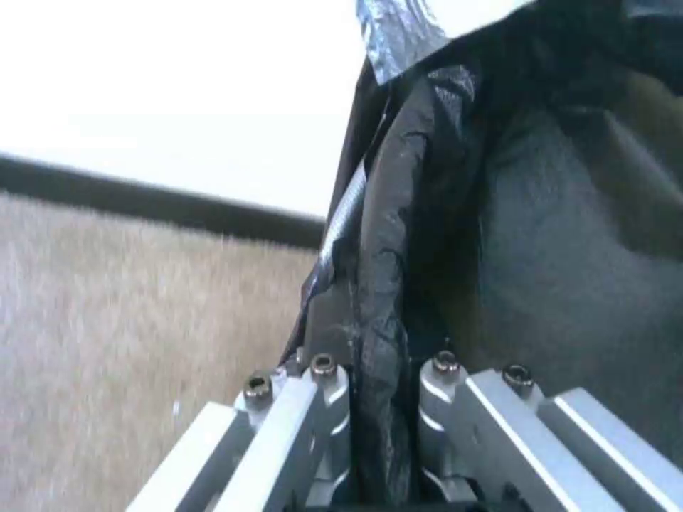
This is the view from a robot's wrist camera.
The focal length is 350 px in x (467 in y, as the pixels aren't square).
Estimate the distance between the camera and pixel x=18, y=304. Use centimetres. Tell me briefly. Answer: The scene depth at pixel x=18, y=304 is 42.0 centimetres.
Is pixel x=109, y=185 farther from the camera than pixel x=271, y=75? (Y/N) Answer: Y
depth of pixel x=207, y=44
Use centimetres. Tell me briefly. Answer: Pixel x=207, y=44 is at a depth of 40.6 centimetres.
